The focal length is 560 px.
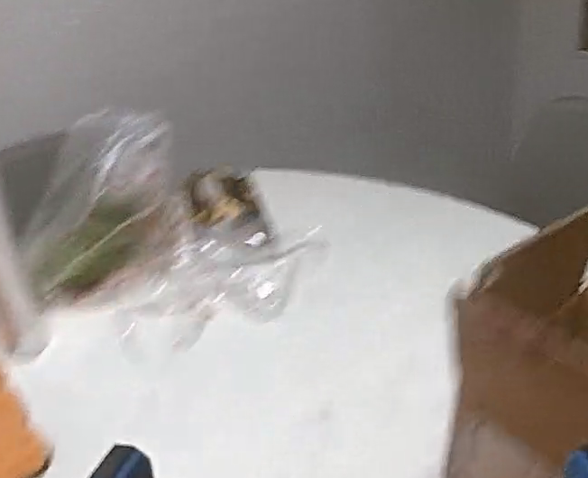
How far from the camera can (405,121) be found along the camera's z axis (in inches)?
67.58

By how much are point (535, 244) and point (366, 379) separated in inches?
8.94

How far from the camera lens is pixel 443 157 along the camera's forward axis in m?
1.904

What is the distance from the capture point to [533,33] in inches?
73.43

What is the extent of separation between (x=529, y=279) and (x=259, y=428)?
0.243 m

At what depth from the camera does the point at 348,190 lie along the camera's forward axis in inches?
32.11

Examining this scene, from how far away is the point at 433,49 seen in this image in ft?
5.503

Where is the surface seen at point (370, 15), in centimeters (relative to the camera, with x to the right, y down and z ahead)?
(20.1, -63.8, 147.4)

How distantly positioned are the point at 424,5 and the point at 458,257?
4.036 ft

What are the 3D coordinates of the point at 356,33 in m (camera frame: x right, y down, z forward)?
(0.162, -0.576, 1.467)

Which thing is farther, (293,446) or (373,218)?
(373,218)

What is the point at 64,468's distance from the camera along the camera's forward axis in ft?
1.265

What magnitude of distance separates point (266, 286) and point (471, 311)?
0.350m

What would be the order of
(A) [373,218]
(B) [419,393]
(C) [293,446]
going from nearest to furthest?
(C) [293,446] → (B) [419,393] → (A) [373,218]

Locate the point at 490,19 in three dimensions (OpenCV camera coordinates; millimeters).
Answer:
(677, -805, 1788)

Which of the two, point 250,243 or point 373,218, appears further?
point 373,218

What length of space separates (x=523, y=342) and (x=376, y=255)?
41.8 centimetres

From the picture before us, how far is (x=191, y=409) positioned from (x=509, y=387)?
0.279 m

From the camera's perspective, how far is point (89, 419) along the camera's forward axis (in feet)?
1.421

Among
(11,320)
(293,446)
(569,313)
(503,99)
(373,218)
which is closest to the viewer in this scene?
(569,313)

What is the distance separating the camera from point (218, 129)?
1.324 m

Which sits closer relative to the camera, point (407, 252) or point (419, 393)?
point (419, 393)

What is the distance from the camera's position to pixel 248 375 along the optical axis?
0.472 metres
